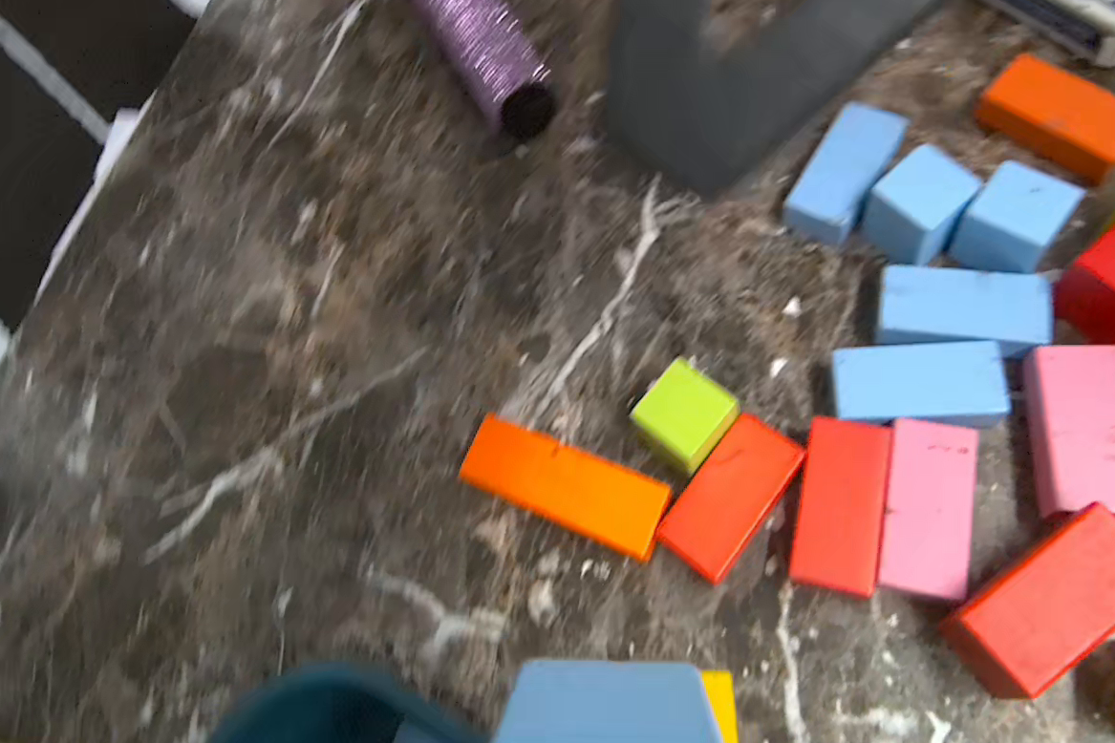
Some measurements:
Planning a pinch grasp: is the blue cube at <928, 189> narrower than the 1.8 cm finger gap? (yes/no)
No.
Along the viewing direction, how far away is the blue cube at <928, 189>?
26.0 cm.
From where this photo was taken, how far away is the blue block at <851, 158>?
29.0 cm.
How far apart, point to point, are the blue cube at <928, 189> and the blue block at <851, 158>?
4.3 cm.
